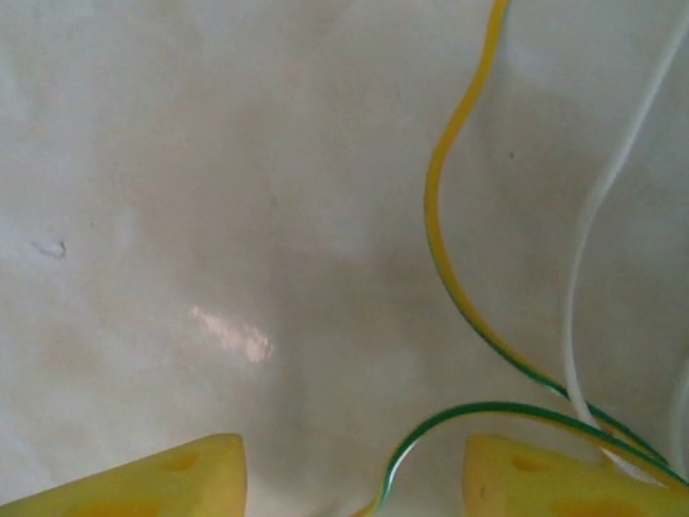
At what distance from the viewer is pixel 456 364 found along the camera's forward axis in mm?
94

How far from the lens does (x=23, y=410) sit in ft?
0.393

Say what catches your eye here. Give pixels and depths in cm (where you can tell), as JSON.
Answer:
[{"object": "white cable", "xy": [624, 152]}, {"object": "yellow-green cable", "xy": [429, 191]}, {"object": "marble table", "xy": [106, 112], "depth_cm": 10.3}]

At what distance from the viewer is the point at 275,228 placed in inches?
3.87

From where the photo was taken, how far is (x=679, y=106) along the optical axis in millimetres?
79

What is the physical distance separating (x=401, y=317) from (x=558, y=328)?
25 millimetres

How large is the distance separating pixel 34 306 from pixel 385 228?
2.91 inches

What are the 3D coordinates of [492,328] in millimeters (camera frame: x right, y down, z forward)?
(24, 11, 91)

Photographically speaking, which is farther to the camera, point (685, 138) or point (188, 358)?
point (188, 358)

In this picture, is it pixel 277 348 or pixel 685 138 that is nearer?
pixel 685 138

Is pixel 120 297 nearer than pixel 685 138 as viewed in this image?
No

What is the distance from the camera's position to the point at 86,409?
0.115 metres

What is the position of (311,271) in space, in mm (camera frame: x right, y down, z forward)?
(-6, 2, 98)

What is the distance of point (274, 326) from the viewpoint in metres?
0.101

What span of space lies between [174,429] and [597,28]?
0.329 ft

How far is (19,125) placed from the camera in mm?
108

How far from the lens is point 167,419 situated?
11.1 cm

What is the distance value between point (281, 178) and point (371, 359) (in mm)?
34
